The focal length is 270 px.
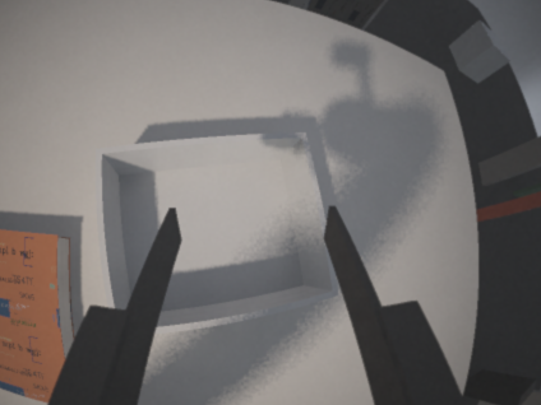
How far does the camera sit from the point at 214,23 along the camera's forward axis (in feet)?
1.14

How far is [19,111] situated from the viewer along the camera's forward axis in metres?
0.23

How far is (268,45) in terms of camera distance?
1.196ft

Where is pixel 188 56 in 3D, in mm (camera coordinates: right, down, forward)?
(-112, -202, 321)

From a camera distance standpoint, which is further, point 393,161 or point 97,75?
point 393,161

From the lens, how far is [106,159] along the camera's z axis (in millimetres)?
216

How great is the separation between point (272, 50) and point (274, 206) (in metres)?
0.24

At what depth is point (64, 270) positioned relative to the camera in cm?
21.8

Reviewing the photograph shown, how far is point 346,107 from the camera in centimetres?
38.1

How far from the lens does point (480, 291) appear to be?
141.2cm

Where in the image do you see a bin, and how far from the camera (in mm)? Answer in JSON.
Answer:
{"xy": [223, 223], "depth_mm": 290}

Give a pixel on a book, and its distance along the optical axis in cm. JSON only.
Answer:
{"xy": [22, 308], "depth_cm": 17.6}

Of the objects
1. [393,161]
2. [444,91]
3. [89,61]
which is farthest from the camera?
[444,91]

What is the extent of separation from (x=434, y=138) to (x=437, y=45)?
2.35 meters

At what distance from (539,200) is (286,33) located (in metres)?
1.63

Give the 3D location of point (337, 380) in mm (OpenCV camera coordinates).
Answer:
(91, 234, 294)

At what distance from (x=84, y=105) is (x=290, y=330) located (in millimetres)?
375

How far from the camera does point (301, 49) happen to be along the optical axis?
382 millimetres

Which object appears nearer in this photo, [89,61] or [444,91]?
[89,61]
